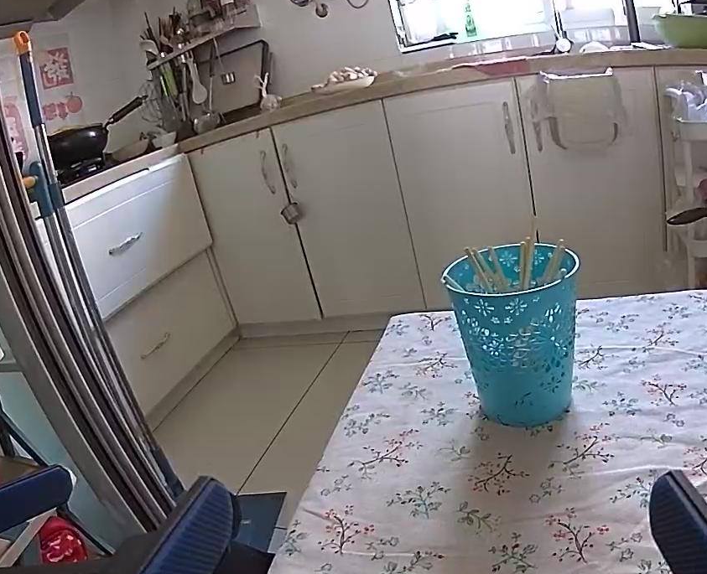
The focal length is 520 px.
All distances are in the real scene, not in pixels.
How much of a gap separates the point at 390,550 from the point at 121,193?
133.6 cm

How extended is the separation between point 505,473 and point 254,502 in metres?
0.843

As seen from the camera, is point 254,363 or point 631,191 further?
point 254,363

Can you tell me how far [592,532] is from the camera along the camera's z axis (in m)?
0.347

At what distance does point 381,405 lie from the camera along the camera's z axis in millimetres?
604

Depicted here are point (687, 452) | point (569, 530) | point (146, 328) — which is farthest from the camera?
point (146, 328)

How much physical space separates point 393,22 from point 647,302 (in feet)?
5.181

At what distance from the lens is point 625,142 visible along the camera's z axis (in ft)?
3.923

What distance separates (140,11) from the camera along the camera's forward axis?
1.975 m

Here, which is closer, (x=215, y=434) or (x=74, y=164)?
(x=215, y=434)

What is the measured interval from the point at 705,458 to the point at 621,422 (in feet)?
0.337

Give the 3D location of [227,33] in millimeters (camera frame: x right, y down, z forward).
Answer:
(-566, -1075, 1962)

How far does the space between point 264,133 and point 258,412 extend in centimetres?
85.4

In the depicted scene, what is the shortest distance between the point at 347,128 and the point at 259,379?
840mm

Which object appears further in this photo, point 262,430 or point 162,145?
point 162,145

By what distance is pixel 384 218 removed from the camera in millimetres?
1554

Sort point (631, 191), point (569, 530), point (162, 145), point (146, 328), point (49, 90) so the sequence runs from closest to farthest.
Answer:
point (569, 530), point (631, 191), point (146, 328), point (49, 90), point (162, 145)

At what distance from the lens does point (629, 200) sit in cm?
125.1

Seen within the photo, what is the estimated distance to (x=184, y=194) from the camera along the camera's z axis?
5.517ft

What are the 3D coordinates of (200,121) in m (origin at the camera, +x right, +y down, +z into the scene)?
(-0.646, -0.684, 1.990)

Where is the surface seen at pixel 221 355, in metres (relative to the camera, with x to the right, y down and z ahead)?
(-0.496, 0.246, 1.873)

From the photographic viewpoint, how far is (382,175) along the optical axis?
1.499 m

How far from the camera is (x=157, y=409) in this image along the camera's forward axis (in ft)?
5.052
